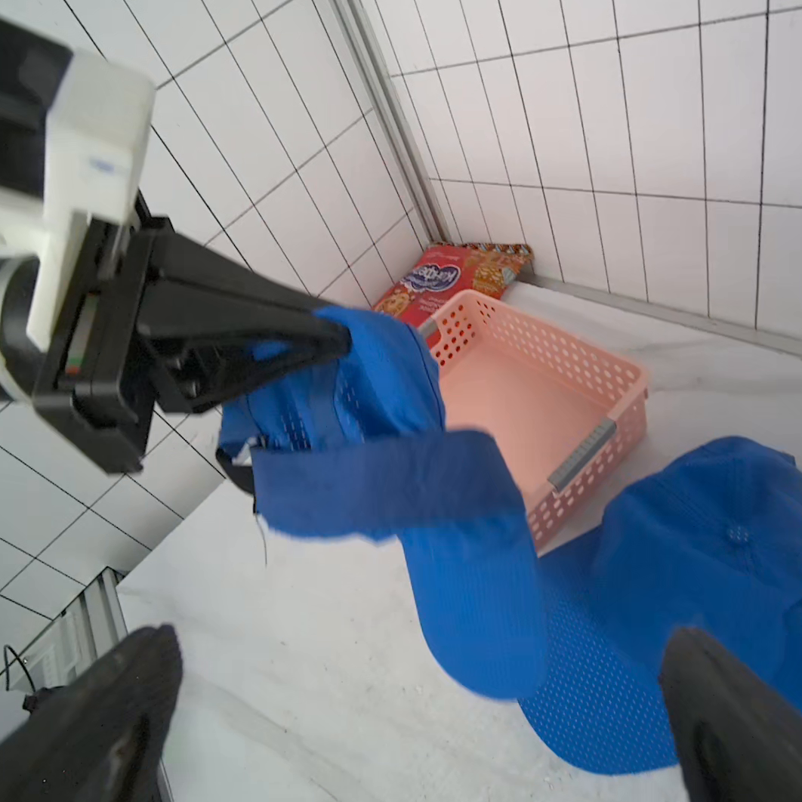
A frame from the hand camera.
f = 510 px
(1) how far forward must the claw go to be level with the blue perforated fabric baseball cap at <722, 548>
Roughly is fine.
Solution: 21 cm
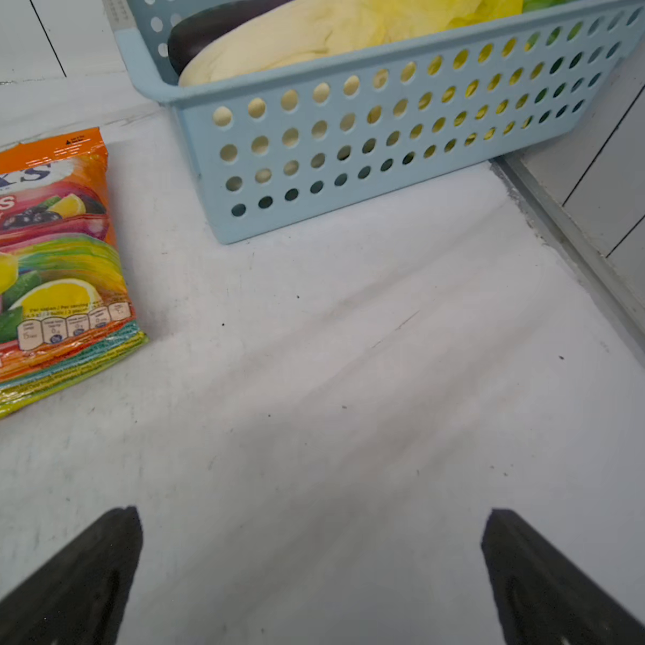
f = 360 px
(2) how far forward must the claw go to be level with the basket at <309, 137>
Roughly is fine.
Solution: 13 cm
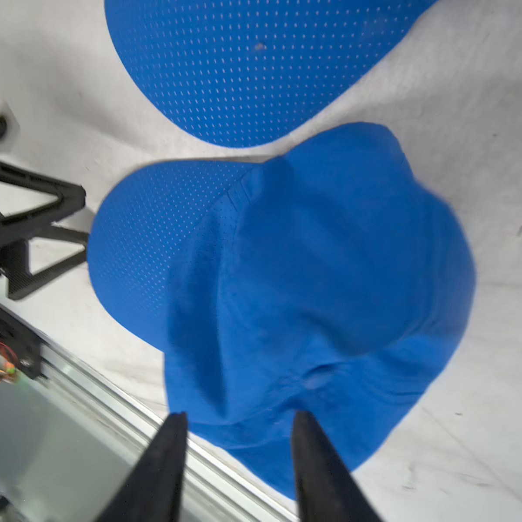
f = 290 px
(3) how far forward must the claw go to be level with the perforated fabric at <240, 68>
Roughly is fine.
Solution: 13 cm
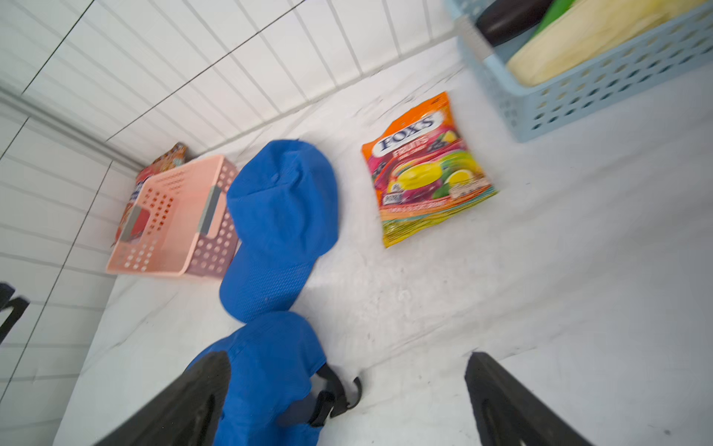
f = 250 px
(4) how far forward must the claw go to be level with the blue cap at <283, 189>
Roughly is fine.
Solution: 25 cm
